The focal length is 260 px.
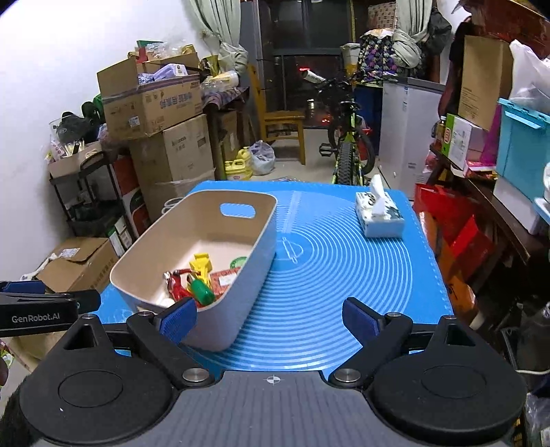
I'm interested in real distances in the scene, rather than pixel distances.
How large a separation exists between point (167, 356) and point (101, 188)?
141.3 centimetres

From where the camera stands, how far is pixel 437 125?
1069 mm

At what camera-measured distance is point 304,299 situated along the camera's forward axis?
1.403 feet

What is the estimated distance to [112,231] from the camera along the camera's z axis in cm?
112.0

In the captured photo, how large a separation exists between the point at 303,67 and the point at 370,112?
1.294 metres

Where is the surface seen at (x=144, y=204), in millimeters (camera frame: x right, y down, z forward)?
(-719, -210, 1301)

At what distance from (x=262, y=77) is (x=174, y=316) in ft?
8.680

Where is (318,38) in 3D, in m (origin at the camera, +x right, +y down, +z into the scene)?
(0.529, -2.432, 2.324)

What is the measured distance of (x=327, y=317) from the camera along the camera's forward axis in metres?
0.392

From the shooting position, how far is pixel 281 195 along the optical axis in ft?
2.406

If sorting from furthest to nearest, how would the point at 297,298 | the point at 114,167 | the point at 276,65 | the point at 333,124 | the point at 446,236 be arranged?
the point at 276,65 > the point at 333,124 > the point at 114,167 > the point at 446,236 > the point at 297,298

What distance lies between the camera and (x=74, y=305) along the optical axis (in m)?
0.142

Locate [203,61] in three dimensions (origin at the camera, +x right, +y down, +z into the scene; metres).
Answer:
(-0.559, -1.437, 1.620)

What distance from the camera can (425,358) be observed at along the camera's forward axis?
0.057m

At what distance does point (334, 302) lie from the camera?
1.371 ft

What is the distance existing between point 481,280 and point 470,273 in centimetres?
14.7

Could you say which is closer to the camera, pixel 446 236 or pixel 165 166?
pixel 446 236

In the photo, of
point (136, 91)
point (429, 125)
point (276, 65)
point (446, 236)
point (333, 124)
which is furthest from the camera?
point (276, 65)

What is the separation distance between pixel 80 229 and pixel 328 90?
1.665 m

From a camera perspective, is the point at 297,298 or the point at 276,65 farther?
the point at 276,65

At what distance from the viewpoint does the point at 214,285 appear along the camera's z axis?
16.12 inches

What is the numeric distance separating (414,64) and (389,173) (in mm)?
919
